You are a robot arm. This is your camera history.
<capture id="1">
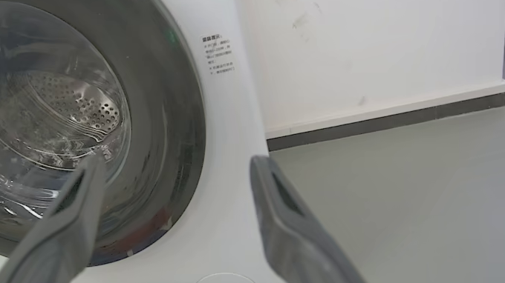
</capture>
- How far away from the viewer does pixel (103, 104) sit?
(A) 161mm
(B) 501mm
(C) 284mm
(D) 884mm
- (B)
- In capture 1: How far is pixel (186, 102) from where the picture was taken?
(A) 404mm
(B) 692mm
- (A)
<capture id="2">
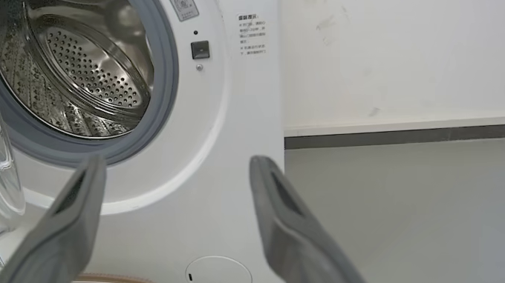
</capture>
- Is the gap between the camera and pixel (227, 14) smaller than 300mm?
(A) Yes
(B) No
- (B)
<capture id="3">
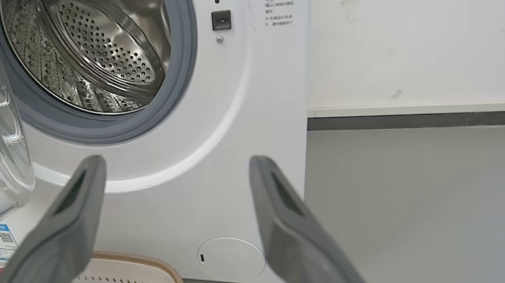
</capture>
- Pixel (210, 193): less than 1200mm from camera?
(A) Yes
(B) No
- (A)
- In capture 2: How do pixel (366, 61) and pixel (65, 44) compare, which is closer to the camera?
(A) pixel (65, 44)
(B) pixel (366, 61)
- (A)
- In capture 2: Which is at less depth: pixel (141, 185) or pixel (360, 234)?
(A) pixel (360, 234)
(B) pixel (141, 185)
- (B)
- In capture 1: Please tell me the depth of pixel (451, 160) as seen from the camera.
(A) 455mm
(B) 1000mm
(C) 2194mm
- (B)
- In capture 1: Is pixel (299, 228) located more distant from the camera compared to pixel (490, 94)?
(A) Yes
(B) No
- (B)
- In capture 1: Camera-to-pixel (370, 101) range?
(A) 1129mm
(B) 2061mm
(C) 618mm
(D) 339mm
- (A)
